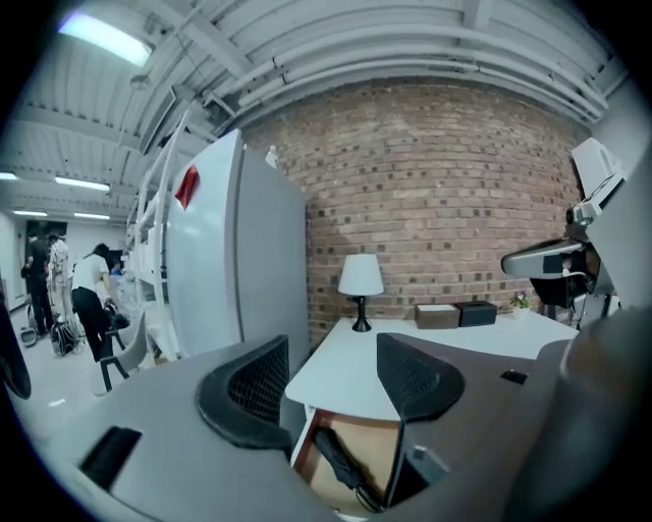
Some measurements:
Question: From this vantage point, how far off is the spot at pixel [304, 219]? Round it. Answer in a sentence.
Answer: In this image, the depth of the spot at pixel [304, 219] is roughly 86 cm.

Question: Which is nearer to the camera, would you say: the spot at pixel [282, 121] or the spot at pixel [254, 172]? Answer in a sentence.
Answer: Of the spot at pixel [282, 121] and the spot at pixel [254, 172], the one in front from the camera's view is the spot at pixel [254, 172].

Question: Who's farther from the camera here, the spot at pixel [351, 228] or the spot at pixel [242, 153]? Answer in a sentence.
Answer: Between the spot at pixel [351, 228] and the spot at pixel [242, 153], the object deeper in the scene is the spot at pixel [351, 228].

Question: Depth estimate for the spot at pixel [399, 373], please. Round it. Answer in a sentence.
Answer: The estimated depth of the spot at pixel [399, 373] from the camera is 6 cm.

Question: please estimate depth for the spot at pixel [316, 323]
Round it. Answer in a sentence.
Answer: Relative to the camera, the spot at pixel [316, 323] sits at a depth of 93 cm.

Question: Estimate the true distance between the spot at pixel [242, 153] and the spot at pixel [254, 172]. Round it. Answer in a sentence.
Answer: distance from the spot at pixel [242, 153] to the spot at pixel [254, 172] is roughly 8 cm

